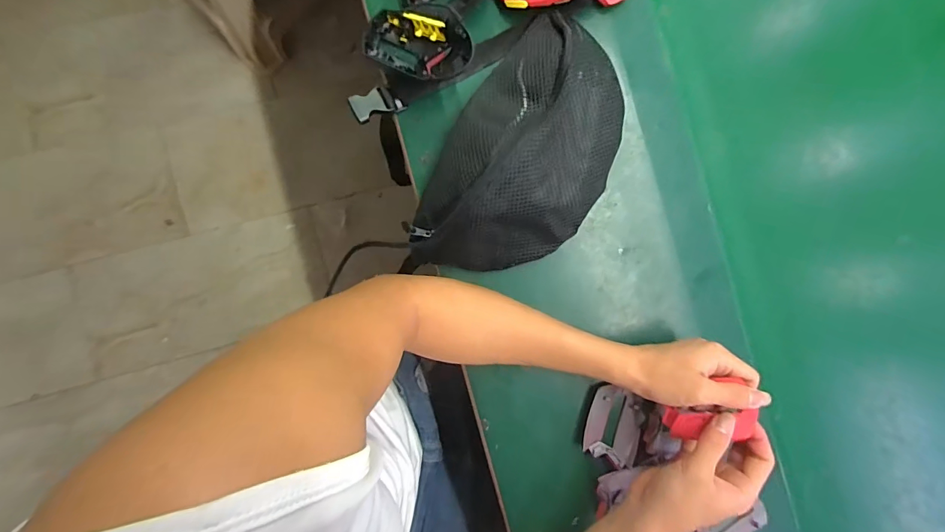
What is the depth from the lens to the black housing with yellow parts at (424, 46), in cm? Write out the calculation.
Edge pixels: (362, 42), (473, 42)
True size across the view ≈ 11.2 cm
Size in the image = 473 − 362 = 111 px
Focal length ≈ 440 px
Depth = focal length × true size ÷ size in the image = 440 × 11.2 ÷ 111 = 44.4 cm
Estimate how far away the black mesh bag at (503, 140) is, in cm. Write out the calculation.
Edge pixels: (574, 18), (413, 264)
True size across the view ≈ 28.7 cm
Size in the image = √((574 − 413)² + (264 − 18)²) = 294 px
Depth = focal length × true size ÷ size in the image = 440 × 28.7 ÷ 294 = 43.0 cm
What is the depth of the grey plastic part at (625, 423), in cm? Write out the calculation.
Edge pixels: (629, 391), (612, 467)
True size across the view ≈ 8.1 cm
Size in the image = √((629 − 612)² + (467 − 391)²) = 78 px
Depth = focal length × true size ÷ size in the image = 440 × 8.1 ÷ 78 = 45.7 cm
